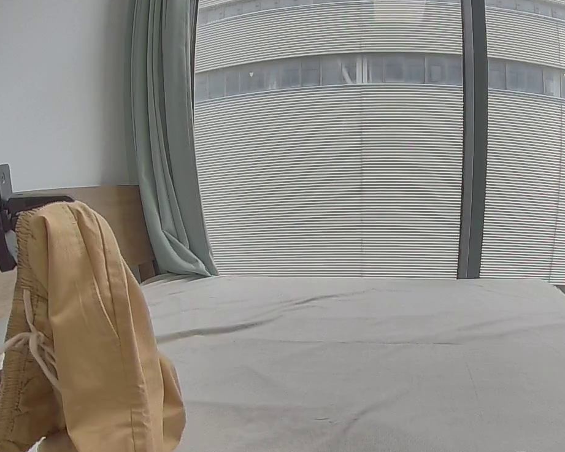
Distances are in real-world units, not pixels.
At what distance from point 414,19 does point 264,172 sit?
1.067 meters

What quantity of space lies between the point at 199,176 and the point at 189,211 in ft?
0.668

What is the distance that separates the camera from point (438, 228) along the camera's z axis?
1.418 meters

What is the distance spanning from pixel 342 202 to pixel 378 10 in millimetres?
1000

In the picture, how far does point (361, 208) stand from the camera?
150.3 centimetres

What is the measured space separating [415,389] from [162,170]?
4.821 ft

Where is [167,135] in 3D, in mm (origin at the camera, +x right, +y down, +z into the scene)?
(-560, -441, 1572)

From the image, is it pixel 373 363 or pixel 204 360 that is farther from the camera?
pixel 204 360

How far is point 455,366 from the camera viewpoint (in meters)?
0.558

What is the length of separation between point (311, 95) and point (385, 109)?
1.170 ft

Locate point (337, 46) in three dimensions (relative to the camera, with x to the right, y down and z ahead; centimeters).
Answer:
(22.6, -88.8, 150.1)

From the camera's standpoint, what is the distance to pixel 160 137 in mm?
1568

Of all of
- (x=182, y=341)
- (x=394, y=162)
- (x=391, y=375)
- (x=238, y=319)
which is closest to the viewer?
(x=391, y=375)

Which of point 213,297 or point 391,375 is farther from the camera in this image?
point 213,297

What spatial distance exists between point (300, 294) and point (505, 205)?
1.011 meters

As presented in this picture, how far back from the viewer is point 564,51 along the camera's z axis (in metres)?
1.100

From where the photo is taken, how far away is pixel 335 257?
1.537 meters

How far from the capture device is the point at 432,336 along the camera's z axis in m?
0.722

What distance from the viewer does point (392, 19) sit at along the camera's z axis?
1.428 m

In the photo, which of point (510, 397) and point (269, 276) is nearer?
point (510, 397)

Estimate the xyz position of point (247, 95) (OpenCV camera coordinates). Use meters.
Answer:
(-0.190, -0.652, 1.618)

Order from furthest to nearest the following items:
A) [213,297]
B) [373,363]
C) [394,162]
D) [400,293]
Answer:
[394,162] → [213,297] → [400,293] → [373,363]

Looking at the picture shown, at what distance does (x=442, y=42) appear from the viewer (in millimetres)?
1375
